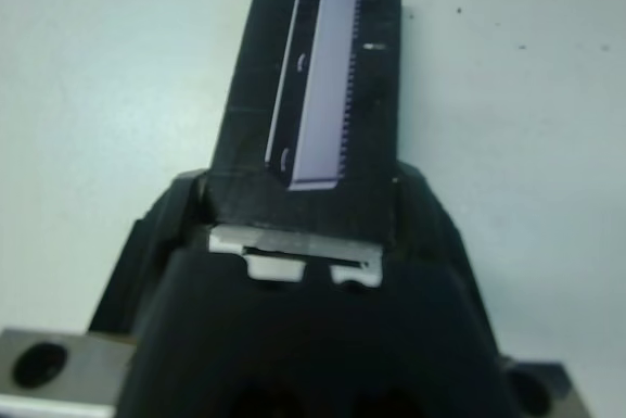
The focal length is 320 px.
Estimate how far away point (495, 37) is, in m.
0.147
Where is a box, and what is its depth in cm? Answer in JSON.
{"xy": [337, 12], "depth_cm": 11.9}
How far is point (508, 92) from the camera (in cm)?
14.6
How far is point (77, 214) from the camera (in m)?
0.169
